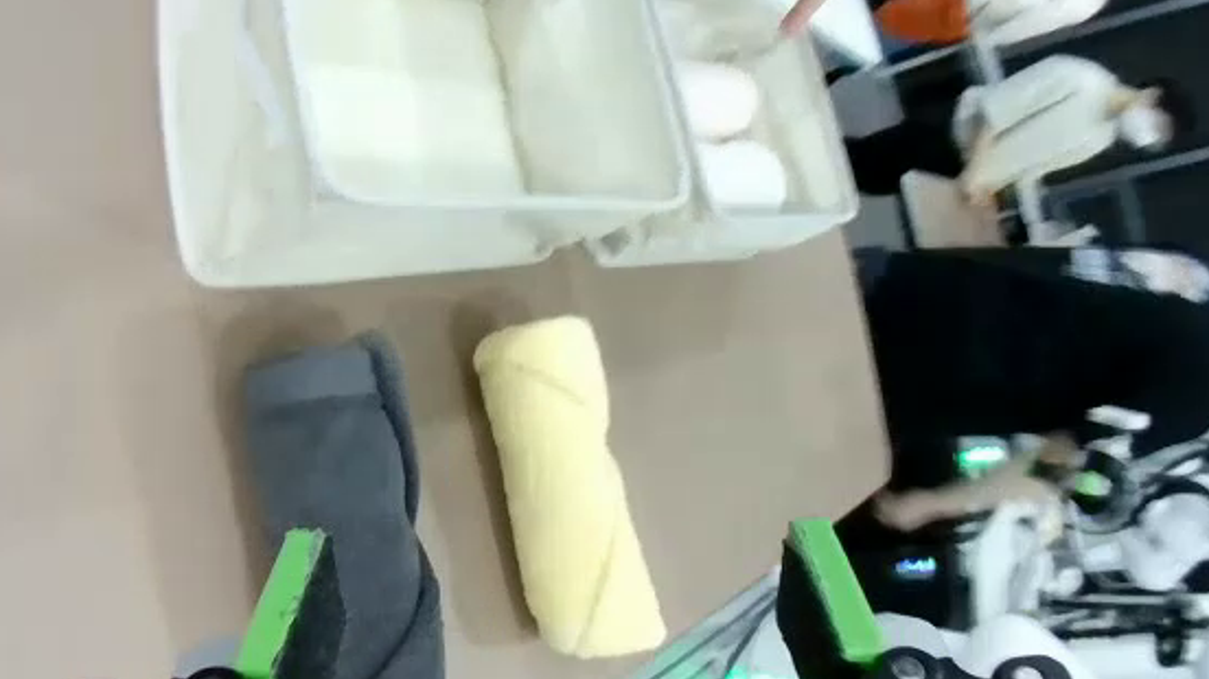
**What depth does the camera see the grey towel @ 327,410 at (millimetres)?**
about 343 mm

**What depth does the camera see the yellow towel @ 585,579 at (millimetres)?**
about 460 mm

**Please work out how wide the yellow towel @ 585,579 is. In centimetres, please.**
about 7.1 cm

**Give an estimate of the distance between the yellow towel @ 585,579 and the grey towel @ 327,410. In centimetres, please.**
about 20.4 cm

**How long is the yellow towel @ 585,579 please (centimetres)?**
about 21.1 cm

